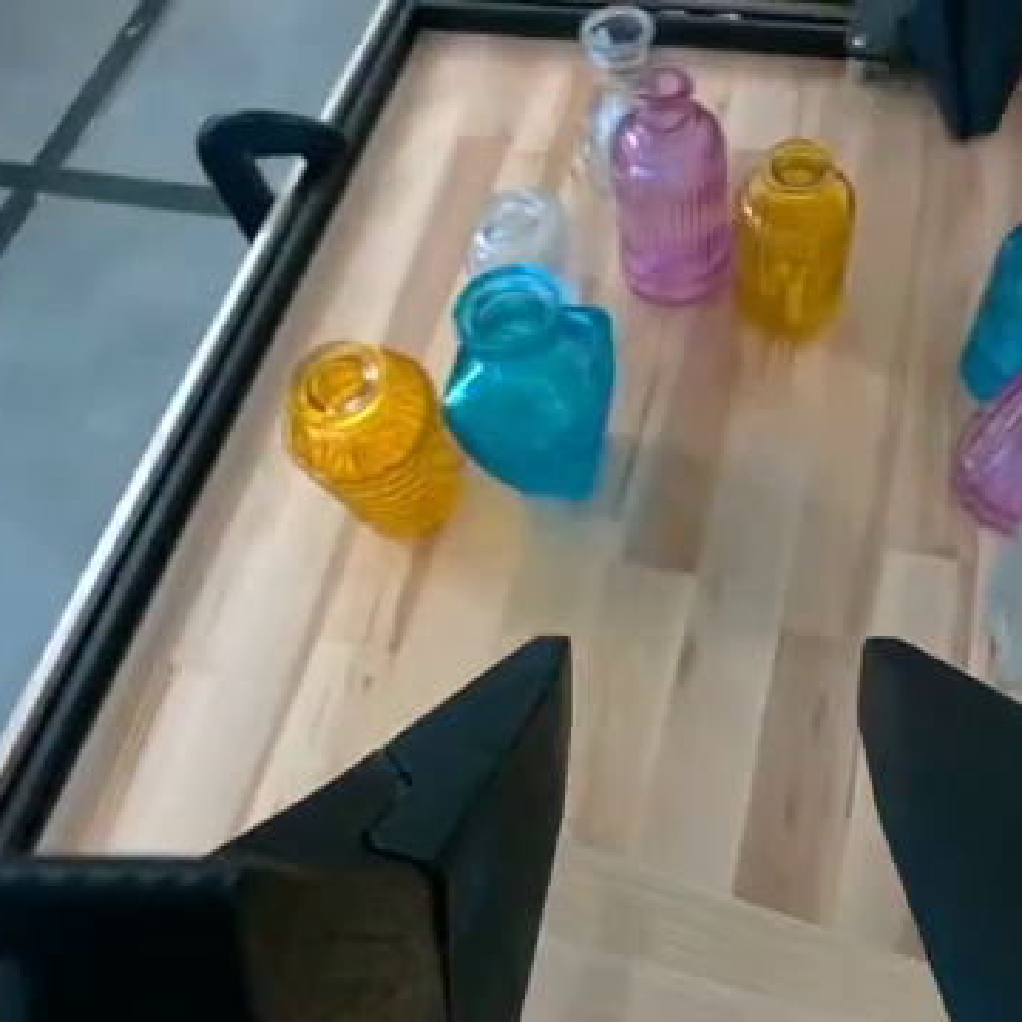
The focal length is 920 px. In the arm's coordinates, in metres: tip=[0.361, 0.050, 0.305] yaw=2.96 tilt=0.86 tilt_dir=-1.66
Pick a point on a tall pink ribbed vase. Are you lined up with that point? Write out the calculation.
Tall pink ribbed vase: at (668, 160)
Going straight down, the gripper lands at: (755, 926)
Gap right in the image ≈ -0.021 m
Gap up in the image ≈ 0.341 m
Image right, in the arm's axes = (cos(yaw), sin(yaw)) = (cos(2.96), sin(2.96)) = (-0.984, 0.181)
Image up, in the arm's axes = (-sin(yaw), cos(yaw)) = (-0.181, -0.984)
Move = gap right × image right + gap up × image up = -0.021 × (-0.984, 0.181) + 0.341 × (-0.181, -0.984) = (-0.041, -0.339) m
Goal = tip + move = (0.361, 0.050) + (-0.041, -0.339) = (0.320, -0.289) m
Distance to move = √((-0.041)² + (-0.339)²) = 0.341 m
Lined up (within 0.02 m)? 0.341 ≥ 0.02, so no
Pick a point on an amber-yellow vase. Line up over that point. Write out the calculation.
Amber-yellow vase: at (370, 444)
Going straight down, the gripper lands at: (755, 926)
Gap right in the image ≈ -0.158 m
Gap up in the image ≈ 0.192 m
Image right, in the arm's axes = (cos(yaw), sin(yaw)) = (cos(2.96), sin(2.96)) = (-0.984, 0.181)
Image up, in the arm's axes = (-sin(yaw), cos(yaw)) = (-0.181, -0.984)
Move = gap right × image right + gap up × image up = -0.158 × (-0.984, 0.181) + 0.192 × (-0.181, -0.984) = (0.121, -0.218) m
Goal = tip + move = (0.361, 0.050) + (0.121, -0.218) = (0.482, -0.168) m
Distance to move = √(0.121² + (-0.218)²) = 0.249 m
Lined up already (within 0.02 m)? 0.249 ≥ 0.02, so no
